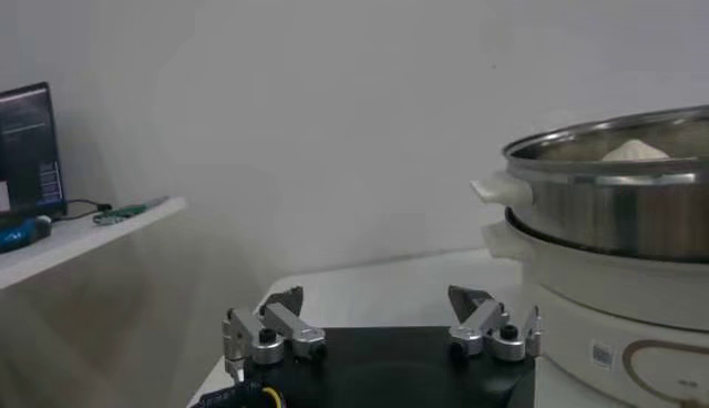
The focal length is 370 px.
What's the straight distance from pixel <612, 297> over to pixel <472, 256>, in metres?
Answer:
0.385m.
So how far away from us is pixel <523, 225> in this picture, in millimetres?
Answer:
364mm.
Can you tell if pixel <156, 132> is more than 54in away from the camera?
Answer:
Nope.
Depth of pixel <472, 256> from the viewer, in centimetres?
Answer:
67.7cm.
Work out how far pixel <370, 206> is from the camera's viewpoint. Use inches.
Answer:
28.2in.
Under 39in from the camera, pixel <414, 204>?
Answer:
Yep.
